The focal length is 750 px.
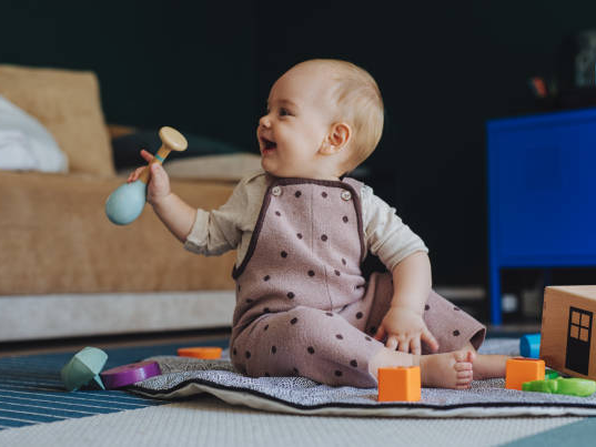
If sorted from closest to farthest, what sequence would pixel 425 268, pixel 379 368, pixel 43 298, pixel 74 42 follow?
pixel 379 368 → pixel 425 268 → pixel 43 298 → pixel 74 42

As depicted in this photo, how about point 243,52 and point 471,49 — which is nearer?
point 471,49

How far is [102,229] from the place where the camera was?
5.75 ft

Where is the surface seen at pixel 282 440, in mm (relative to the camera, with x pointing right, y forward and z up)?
(-14, 679, -197)

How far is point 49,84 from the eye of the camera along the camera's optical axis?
2.38 m

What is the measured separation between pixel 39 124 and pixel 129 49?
3.58 feet

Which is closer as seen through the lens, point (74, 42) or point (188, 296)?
point (188, 296)

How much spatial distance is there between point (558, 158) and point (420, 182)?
2.70 ft

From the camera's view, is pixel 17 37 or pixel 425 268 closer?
pixel 425 268

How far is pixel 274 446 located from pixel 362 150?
55 cm

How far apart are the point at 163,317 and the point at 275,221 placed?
2.95 ft

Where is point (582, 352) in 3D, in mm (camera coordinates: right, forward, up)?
(369, 975, -167)

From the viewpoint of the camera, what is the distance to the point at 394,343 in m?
0.99

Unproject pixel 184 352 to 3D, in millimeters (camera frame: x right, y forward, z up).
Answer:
(-203, 1348, -231)

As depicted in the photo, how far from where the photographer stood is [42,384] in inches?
42.0

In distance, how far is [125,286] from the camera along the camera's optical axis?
1.79 meters

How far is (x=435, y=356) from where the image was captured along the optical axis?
3.13 ft

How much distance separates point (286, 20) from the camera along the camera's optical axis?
3.52 meters

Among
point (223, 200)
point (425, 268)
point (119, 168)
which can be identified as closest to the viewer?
point (425, 268)

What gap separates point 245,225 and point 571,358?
1.58ft

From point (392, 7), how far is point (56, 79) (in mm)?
1426

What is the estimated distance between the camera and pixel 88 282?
171cm

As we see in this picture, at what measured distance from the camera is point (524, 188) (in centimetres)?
229
